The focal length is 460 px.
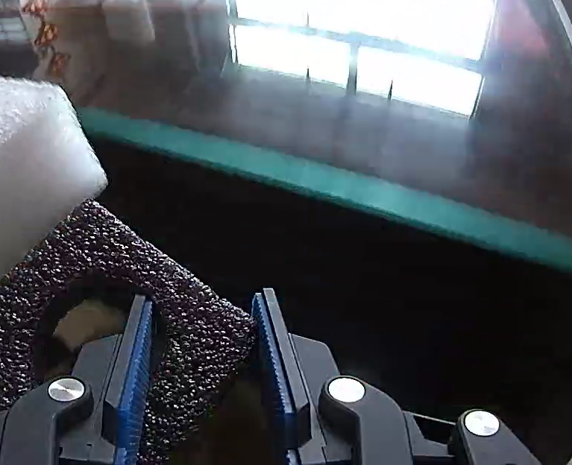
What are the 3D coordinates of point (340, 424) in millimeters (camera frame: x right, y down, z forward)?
(11, 35, 79)

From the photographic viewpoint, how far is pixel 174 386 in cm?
10.6

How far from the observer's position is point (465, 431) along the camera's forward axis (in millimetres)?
74

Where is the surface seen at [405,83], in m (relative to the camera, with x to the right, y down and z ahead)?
(0.078, -0.092, 0.273)

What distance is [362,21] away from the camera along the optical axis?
329mm

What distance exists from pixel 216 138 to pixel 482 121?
0.16 metres

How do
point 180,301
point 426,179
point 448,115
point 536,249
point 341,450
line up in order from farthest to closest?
point 448,115 > point 426,179 > point 536,249 > point 180,301 > point 341,450

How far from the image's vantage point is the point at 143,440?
0.10 m

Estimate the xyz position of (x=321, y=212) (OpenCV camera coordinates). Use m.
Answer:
(0.017, -0.009, 0.226)

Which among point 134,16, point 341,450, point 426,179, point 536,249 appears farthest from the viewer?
point 134,16

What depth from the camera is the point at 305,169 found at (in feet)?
0.74

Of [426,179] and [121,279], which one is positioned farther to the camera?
[426,179]

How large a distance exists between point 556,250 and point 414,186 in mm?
79

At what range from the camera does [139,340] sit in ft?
0.33

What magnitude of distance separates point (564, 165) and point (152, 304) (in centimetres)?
23.4

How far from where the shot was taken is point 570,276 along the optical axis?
0.619 ft

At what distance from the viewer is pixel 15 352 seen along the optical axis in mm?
102

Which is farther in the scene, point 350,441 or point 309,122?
point 309,122

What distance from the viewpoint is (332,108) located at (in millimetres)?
256

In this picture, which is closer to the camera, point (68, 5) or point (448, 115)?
point (448, 115)

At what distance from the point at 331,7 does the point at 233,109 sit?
0.16m

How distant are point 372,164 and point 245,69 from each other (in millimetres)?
113

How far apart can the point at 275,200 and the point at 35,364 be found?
0.493 ft
